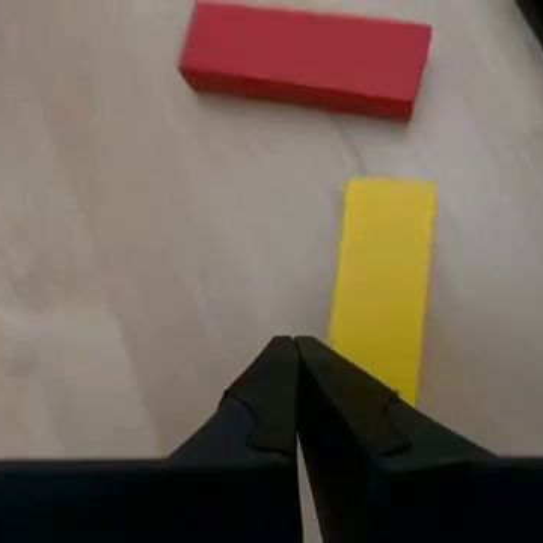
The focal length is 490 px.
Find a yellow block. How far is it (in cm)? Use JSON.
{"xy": [382, 282], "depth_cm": 14.0}
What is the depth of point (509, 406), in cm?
14.1
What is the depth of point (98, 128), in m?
0.183
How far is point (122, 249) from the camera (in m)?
0.175
